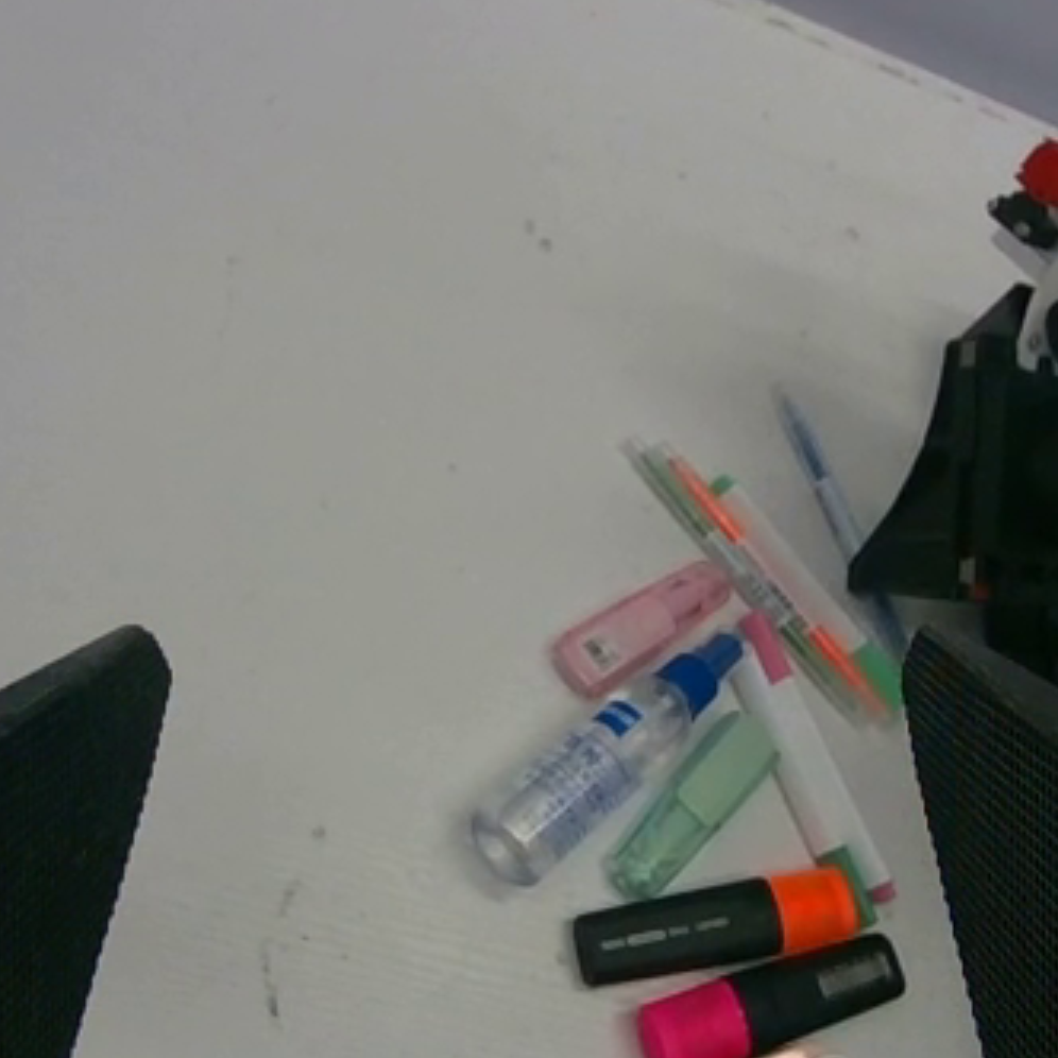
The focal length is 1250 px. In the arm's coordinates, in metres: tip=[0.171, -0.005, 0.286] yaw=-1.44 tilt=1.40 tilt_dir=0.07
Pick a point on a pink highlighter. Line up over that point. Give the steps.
Pink highlighter: pixel (613, 642)
Where the gripper would land: (237, 1055)
Offset right in the image ≈ 0.117 m
Offset up in the image ≈ 0.149 m
Image right, in the arm's axes = (cos(yaw), sin(yaw)) = (cos(-1.44), sin(-1.44)) = (0.130, -0.991)
Image up, in the arm's axes = (-sin(yaw), cos(yaw)) = (0.991, 0.130)
Move = offset right × image right + offset up × image up = 0.117 × (0.130, -0.991) + 0.149 × (0.991, 0.130) = (0.163, -0.097) m
Goal = tip + move = (0.171, -0.005) + (0.163, -0.097) = (0.334, -0.102) m
Length of the move = √(0.163² + (-0.097)²) = 0.190 m
Already lined up (within 0.02 m)? 0.190 ≥ 0.02, so no
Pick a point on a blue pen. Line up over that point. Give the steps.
Blue pen: pixel (817, 473)
Where the gripper would land: (237, 1055)
Offset right in the image ≈ 0.220 m
Offset up in the image ≈ 0.253 m
Image right, in the arm's axes = (cos(yaw), sin(yaw)) = (cos(-1.44), sin(-1.44)) = (0.130, -0.991)
Image up, in the arm's axes = (-sin(yaw), cos(yaw)) = (0.991, 0.130)
Move = offset right × image right + offset up × image up = 0.220 × (0.130, -0.991) + 0.253 × (0.991, 0.130) = (0.279, -0.185) m
Goal = tip + move = (0.171, -0.005) + (0.279, -0.185) = (0.450, -0.190) m
Length of the move = √(0.279² + (-0.185)²) = 0.335 m
Already lined up (within 0.02 m)? 0.335 ≥ 0.02, so no
